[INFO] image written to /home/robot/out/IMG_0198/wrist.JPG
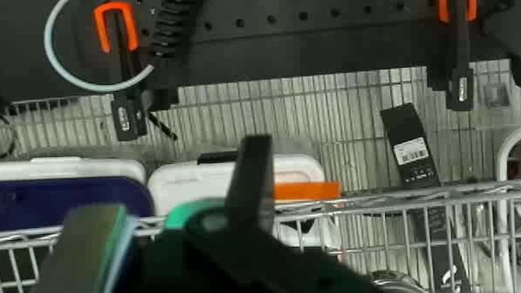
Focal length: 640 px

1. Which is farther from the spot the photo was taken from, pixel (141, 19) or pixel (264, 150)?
Pixel (141, 19), by depth.
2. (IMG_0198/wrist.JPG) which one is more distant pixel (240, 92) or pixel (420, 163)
I'd go with pixel (240, 92).
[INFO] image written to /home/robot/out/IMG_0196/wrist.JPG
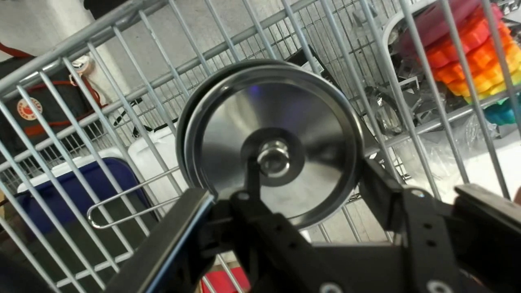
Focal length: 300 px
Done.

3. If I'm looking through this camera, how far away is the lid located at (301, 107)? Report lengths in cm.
Maybe 16.6 cm.
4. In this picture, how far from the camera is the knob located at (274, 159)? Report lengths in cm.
Approximately 16.9 cm.
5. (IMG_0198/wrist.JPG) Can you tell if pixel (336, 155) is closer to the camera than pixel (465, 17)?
no
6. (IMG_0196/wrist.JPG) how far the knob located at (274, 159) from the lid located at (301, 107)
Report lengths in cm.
Estimated: 3.3 cm.
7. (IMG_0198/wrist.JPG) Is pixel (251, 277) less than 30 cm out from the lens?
yes
